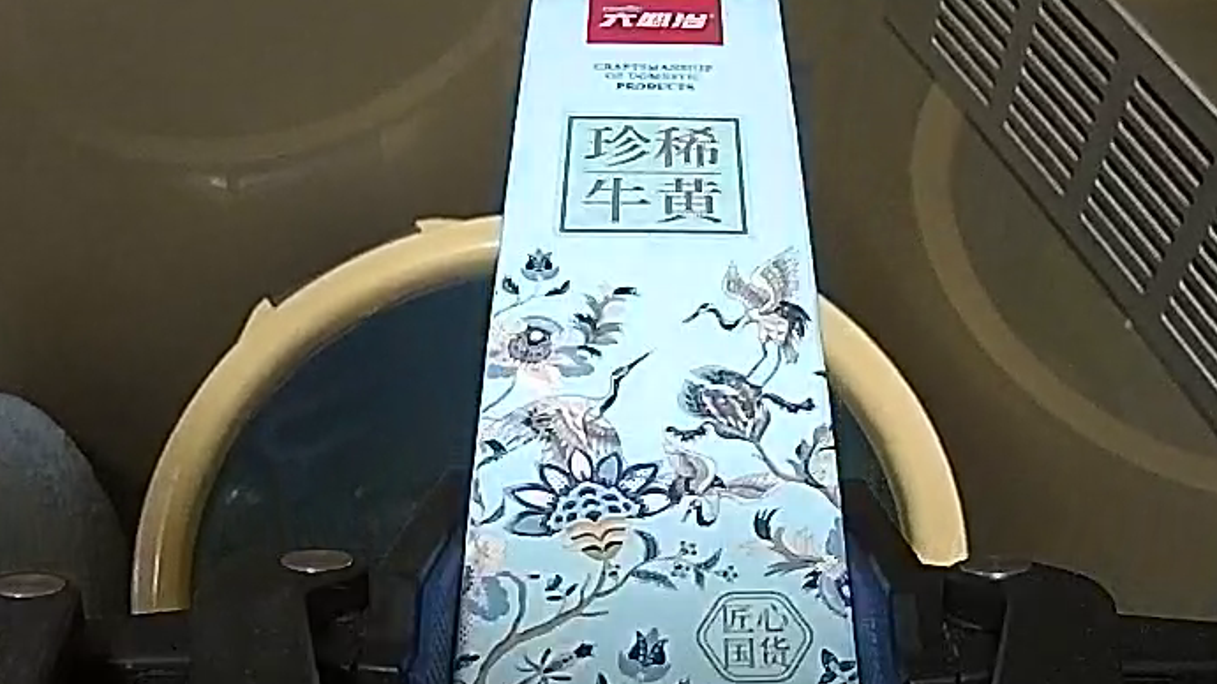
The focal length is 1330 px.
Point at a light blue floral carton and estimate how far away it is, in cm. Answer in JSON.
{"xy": [655, 360], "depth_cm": 12.8}
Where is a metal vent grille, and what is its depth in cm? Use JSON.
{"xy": [1164, 219], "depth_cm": 31.6}
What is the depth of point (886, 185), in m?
0.432
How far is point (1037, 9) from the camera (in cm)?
32.9
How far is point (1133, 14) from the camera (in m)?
0.297
